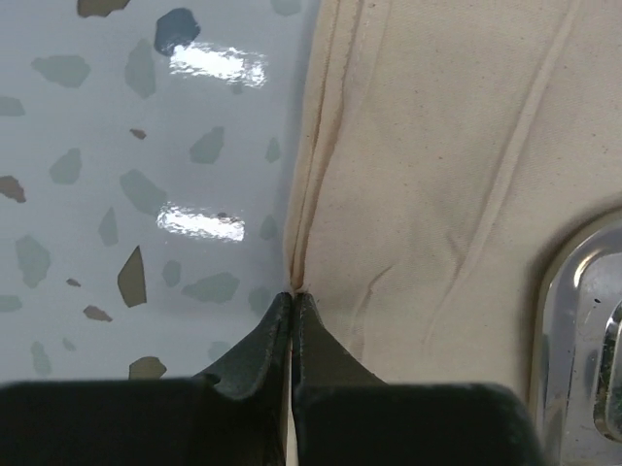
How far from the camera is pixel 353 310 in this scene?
0.504 ft

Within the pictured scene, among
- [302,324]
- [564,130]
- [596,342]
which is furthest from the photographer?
[596,342]

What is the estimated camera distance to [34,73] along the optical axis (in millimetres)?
122

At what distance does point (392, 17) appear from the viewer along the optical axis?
0.117m

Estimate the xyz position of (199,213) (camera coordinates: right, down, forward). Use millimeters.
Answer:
(-43, -8, 139)

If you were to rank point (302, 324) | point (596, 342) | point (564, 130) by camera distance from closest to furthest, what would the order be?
point (302, 324) < point (564, 130) < point (596, 342)

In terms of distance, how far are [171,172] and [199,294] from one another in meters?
0.049

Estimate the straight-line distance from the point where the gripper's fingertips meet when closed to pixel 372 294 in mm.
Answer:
30

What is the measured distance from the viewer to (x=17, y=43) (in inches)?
4.66

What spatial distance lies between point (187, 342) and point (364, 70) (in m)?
0.126

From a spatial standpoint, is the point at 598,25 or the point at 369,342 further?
the point at 369,342

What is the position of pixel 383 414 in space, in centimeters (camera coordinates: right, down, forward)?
(0.6, 1.5, 3.2)

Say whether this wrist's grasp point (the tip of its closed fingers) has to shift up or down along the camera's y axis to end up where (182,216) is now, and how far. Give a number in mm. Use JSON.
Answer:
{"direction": "up", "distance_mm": 31}

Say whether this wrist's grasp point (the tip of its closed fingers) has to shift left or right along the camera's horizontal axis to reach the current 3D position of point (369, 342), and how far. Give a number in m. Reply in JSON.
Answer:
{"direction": "right", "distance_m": 0.030}

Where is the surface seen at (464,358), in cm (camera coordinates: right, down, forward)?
(6.3, 5.3, 16.3)

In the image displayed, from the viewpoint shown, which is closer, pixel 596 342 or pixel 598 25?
pixel 598 25

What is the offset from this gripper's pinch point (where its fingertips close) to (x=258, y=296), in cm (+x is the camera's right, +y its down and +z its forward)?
(-1.6, 0.0, 0.3)

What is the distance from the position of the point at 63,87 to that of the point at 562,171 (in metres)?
0.173

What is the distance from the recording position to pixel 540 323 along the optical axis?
0.150m

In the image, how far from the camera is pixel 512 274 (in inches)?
5.85

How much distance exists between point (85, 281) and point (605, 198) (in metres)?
0.200

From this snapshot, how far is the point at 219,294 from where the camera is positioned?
0.151 metres

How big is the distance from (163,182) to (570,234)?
152mm

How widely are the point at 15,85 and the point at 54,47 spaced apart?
1.9 centimetres

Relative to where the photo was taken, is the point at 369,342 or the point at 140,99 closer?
the point at 140,99

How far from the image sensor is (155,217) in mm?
140

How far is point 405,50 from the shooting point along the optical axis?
0.120 metres
